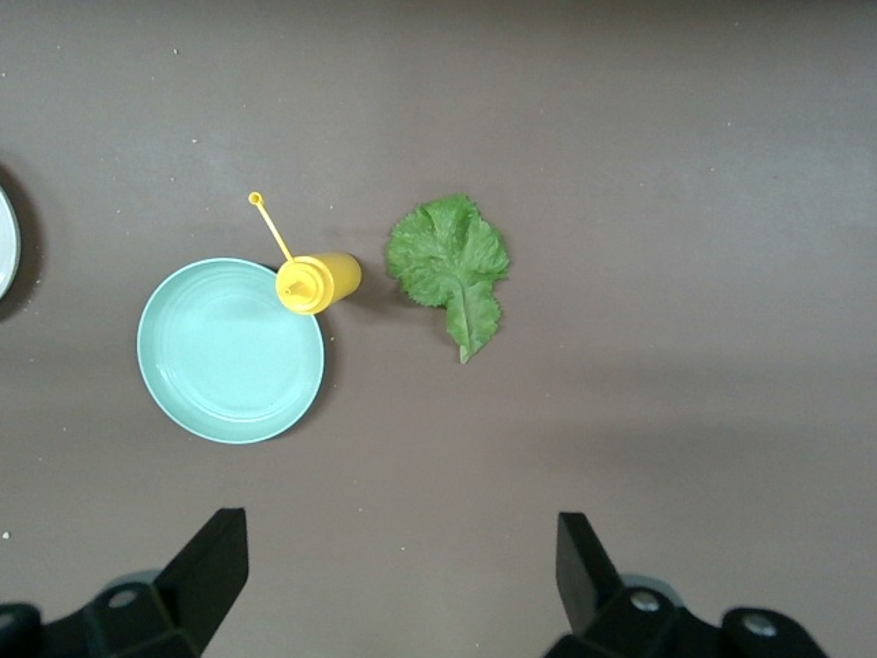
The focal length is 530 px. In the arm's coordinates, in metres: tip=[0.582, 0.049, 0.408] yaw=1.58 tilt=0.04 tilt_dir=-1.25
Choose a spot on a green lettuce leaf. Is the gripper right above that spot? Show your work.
Green lettuce leaf: at (446, 254)
Where the gripper would land: (441, 338)
Gap right in the picture: about 0.005 m
Gap up in the picture: about 0.089 m
Picture right, in the arm's axes = (cos(yaw), sin(yaw)) = (cos(1.58), sin(1.58)) = (-0.009, 1.000)
Picture up, in the arm's axes = (-sin(yaw), cos(yaw)) = (-1.000, -0.009)
Move = gap right * picture right + gap up * picture up = 0.005 * (-0.009, 1.000) + 0.089 * (-1.000, -0.009) = (-0.089, 0.004) m
New position = tip + move = (0.582, 0.049) + (-0.089, 0.004) = (0.493, 0.053) m
Distance to move = sqrt((-0.089)^2 + 0.004^2) = 0.089 m
Lined up (within 0.02 m)? 0.089 >= 0.02, so no
